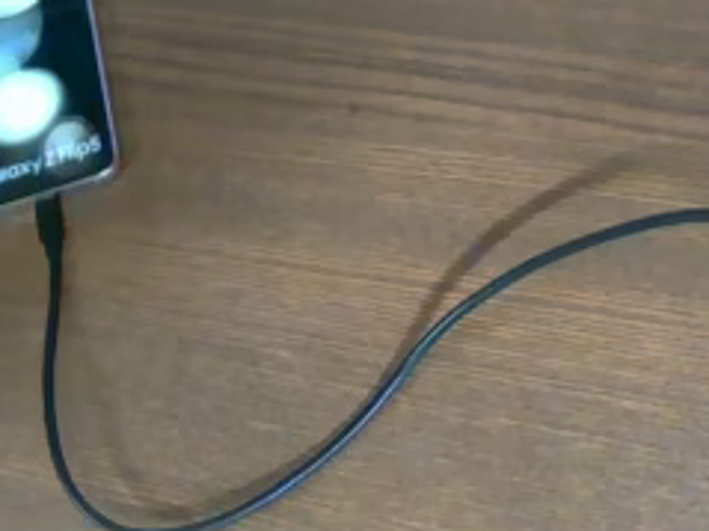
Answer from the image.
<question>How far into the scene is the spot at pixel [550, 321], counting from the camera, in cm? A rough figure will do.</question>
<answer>Its depth is about 36 cm.</answer>
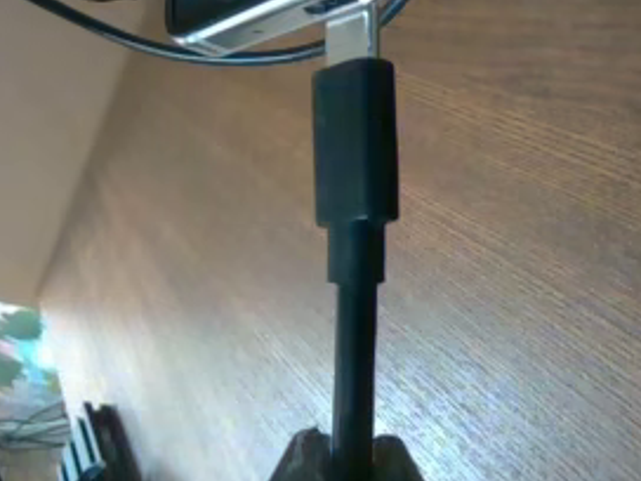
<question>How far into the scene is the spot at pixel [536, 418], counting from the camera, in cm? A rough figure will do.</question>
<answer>Its depth is about 26 cm.</answer>
